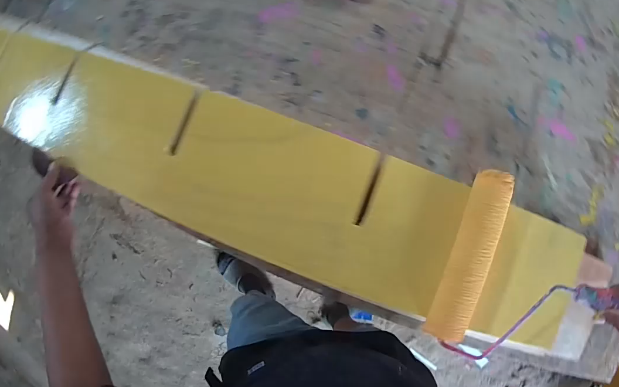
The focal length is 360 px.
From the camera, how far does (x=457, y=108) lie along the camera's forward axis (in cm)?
58.1

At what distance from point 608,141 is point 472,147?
343mm

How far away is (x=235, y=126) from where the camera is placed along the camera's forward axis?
0.51 m

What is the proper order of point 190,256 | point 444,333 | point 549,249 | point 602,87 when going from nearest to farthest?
point 444,333 → point 549,249 → point 602,87 → point 190,256

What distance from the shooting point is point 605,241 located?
0.54 m

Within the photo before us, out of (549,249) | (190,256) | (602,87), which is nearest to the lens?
(549,249)

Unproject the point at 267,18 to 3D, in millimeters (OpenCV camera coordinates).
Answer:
(-83, -320, 606)

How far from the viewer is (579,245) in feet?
1.51

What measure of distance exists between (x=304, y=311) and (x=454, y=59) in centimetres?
111.9

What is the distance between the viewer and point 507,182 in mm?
428

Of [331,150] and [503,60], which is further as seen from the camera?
[503,60]

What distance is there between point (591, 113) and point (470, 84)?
0.969 ft

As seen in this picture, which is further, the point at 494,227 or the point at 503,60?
the point at 503,60

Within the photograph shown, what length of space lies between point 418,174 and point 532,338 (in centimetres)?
33.1

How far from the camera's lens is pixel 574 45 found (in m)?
0.58

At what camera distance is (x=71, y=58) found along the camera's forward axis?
0.54 metres

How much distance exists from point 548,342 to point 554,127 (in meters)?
0.40

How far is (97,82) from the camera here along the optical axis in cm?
52.9

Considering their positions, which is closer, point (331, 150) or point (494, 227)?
point (494, 227)

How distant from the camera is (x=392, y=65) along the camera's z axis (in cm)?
59.0

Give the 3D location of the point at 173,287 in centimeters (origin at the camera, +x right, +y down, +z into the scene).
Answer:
(-57.6, 39.4, 140.5)

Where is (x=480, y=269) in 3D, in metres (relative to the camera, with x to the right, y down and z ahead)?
(0.219, 0.100, 0.423)

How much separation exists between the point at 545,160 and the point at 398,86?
308 millimetres
